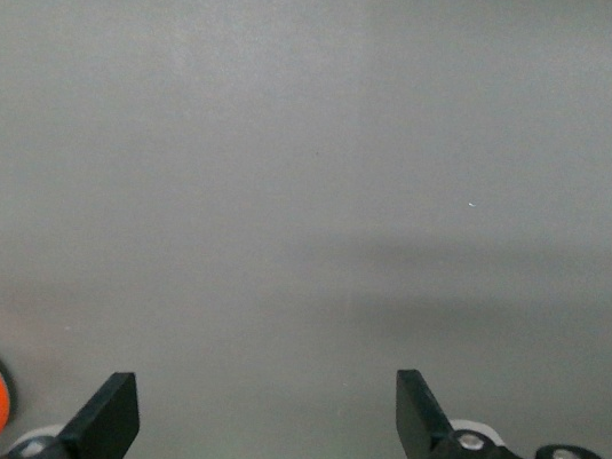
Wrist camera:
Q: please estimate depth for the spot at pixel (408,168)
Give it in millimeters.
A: 525 mm.
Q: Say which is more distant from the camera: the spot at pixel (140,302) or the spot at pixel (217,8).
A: The spot at pixel (140,302).
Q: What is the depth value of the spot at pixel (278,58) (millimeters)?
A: 504 mm.
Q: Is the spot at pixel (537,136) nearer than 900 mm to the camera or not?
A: Yes.
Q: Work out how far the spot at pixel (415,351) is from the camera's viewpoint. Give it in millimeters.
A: 578 mm.
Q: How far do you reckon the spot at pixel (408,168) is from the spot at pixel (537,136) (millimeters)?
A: 148 mm.
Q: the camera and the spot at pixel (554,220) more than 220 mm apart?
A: Yes.
